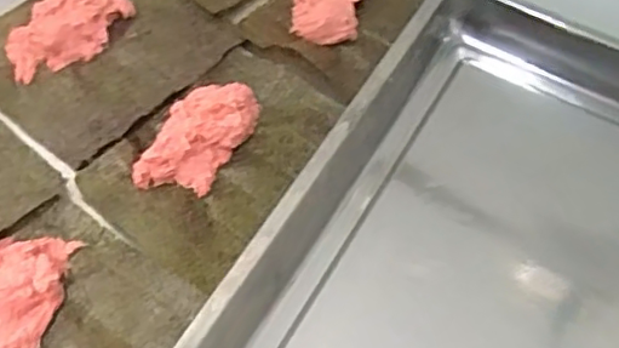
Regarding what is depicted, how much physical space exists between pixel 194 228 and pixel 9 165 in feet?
0.515

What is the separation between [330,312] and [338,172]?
10.1cm

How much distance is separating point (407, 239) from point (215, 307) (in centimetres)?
16.5

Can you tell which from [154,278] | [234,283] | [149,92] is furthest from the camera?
[149,92]

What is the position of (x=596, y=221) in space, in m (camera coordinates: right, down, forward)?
(0.344, 0.057, 0.874)

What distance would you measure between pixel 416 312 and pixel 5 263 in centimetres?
28.5

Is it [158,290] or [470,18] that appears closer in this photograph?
[158,290]

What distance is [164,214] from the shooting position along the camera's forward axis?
540mm

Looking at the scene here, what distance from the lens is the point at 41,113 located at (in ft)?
1.969

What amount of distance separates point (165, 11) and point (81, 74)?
0.324ft

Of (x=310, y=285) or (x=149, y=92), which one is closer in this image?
(x=310, y=285)

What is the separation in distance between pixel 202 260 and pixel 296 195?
8.5cm

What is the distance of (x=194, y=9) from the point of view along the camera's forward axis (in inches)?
26.10

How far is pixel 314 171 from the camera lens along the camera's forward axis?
518mm

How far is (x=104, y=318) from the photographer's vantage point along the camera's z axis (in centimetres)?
50.7

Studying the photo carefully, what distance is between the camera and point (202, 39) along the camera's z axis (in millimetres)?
645

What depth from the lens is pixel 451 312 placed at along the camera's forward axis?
21.01 inches

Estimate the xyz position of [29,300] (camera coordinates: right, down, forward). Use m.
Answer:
(-0.183, 0.082, 0.485)

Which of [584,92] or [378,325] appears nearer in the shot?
[378,325]

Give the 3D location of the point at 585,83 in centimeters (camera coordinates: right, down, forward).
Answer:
(24.5, -8.1, 64.3)

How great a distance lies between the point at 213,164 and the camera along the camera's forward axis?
56.9 cm

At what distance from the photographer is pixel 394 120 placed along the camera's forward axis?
23.25 inches

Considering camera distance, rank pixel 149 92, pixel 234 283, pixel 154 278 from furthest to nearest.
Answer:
pixel 149 92
pixel 154 278
pixel 234 283
